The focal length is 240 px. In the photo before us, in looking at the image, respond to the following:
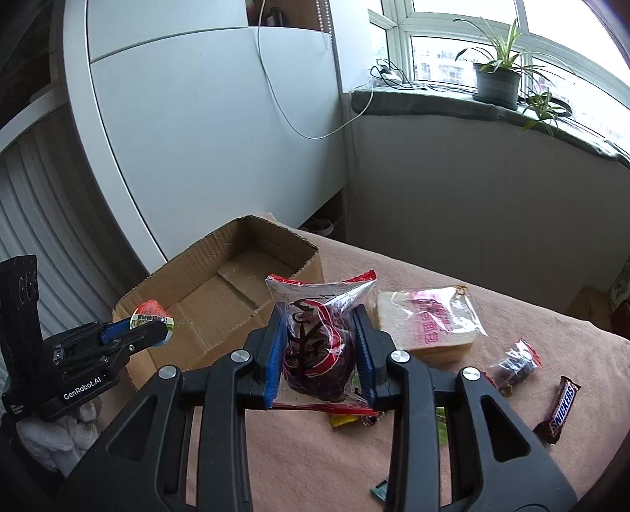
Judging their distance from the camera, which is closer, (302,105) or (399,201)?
(302,105)

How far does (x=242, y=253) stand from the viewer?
0.382 meters

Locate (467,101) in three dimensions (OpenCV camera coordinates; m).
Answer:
(0.381, -0.372, 0.437)

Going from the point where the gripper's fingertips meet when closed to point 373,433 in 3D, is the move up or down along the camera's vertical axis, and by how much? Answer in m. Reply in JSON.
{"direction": "down", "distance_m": 0.132}

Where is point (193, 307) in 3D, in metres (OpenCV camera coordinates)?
(-0.177, 0.084, 0.308)

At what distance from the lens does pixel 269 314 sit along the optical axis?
0.229 meters

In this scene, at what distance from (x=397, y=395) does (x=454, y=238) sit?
0.757 m

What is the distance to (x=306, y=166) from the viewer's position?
1.999 ft

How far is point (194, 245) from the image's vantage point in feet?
1.052

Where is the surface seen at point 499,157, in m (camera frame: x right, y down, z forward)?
(0.475, -0.238, 0.465)

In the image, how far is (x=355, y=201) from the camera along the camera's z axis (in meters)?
0.848

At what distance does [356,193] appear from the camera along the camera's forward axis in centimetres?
82.6

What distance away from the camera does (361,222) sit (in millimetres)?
891

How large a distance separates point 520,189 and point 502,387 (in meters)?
0.565

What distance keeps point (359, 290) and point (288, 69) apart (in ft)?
1.782

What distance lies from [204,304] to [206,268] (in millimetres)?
58

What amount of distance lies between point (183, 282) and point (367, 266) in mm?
269

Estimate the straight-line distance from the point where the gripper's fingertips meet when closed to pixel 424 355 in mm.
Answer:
132

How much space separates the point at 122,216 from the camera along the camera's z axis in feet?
0.860

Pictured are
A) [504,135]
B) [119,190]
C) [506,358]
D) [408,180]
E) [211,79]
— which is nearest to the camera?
[506,358]

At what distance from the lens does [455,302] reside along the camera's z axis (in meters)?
0.224

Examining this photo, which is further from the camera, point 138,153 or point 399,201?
point 399,201

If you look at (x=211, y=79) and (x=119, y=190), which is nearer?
(x=119, y=190)

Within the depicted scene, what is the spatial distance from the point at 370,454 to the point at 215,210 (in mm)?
437

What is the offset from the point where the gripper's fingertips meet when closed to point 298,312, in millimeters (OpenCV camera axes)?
(-9, -10, -31)

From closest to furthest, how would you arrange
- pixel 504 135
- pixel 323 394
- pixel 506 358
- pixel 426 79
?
1. pixel 323 394
2. pixel 506 358
3. pixel 504 135
4. pixel 426 79

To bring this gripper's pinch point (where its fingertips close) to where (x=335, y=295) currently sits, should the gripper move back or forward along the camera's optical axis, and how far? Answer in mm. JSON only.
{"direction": "back", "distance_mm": 21}
